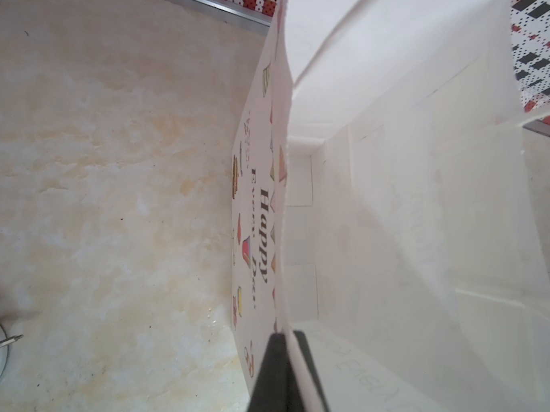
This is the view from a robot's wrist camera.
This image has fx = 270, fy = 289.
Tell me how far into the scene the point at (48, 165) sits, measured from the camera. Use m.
about 0.313 metres

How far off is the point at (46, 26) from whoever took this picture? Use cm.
about 33.2 centimetres

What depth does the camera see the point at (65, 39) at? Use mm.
about 335 millimetres

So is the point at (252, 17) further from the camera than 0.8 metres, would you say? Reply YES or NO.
NO

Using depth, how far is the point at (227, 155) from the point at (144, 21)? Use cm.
about 20.2 centimetres

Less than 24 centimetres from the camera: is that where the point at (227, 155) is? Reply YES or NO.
NO

